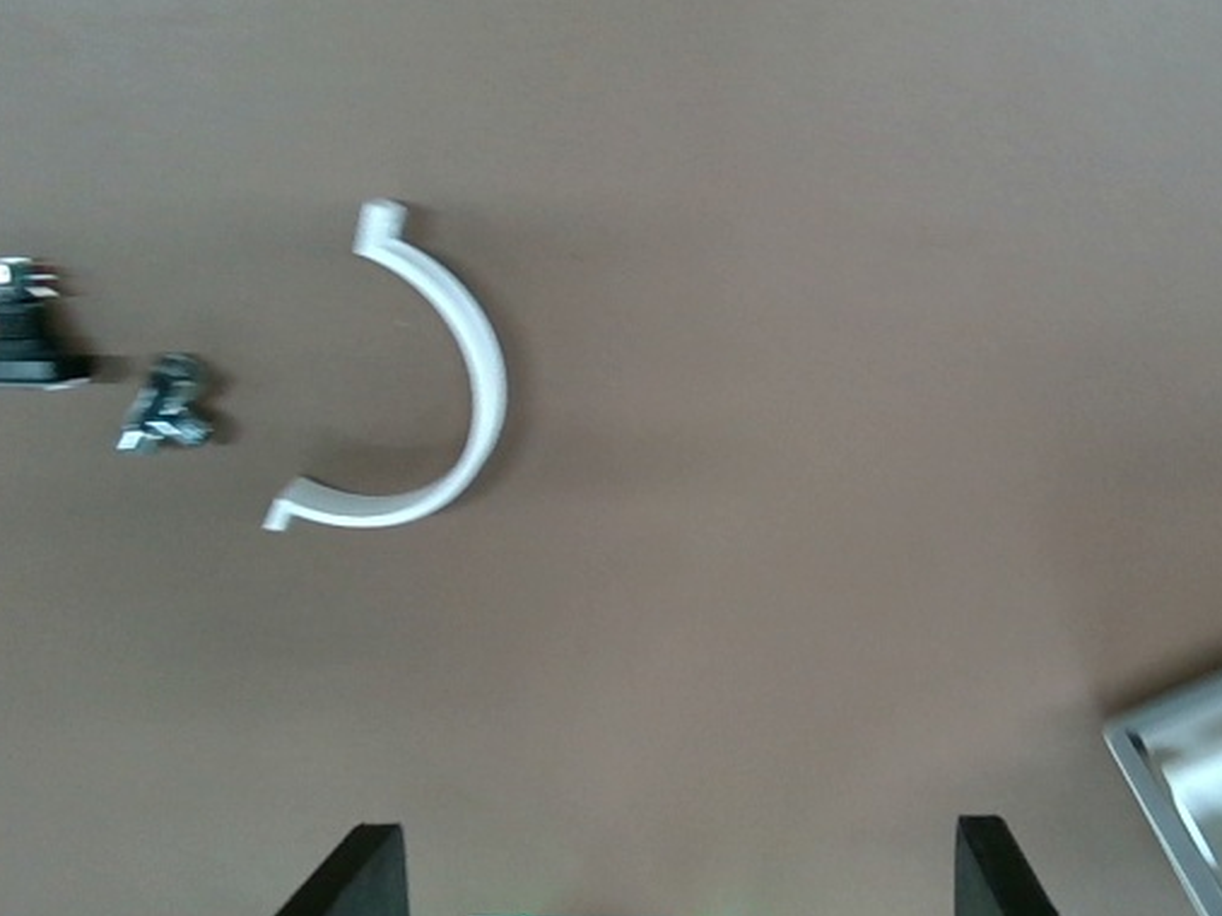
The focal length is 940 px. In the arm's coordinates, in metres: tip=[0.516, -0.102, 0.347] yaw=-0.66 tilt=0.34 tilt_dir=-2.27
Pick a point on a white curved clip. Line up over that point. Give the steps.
White curved clip: at (307, 500)
Going straight down, the gripper lands at: (733, 325)
Error right in the picture ~ -0.238 m
Error up in the picture ~ -0.093 m
Picture right, in the arm's axes = (cos(yaw), sin(yaw)) = (cos(-0.66), sin(-0.66)) = (0.790, -0.613)
Picture up, in the arm's axes = (-sin(yaw), cos(yaw)) = (0.613, 0.790)
Move = error right * picture right + error up * picture up = -0.238 * (0.790, -0.613) + (-0.093) * (0.613, 0.790) = (-0.245, 0.072) m
Goal = tip + move = (0.516, -0.102) + (-0.245, 0.072) = (0.271, -0.030) m
Length of the move = sqrt((-0.245)**2 + 0.072**2) = 0.255 m
Lined up before the move (within 0.02 m)? 0.255 >= 0.02, so no
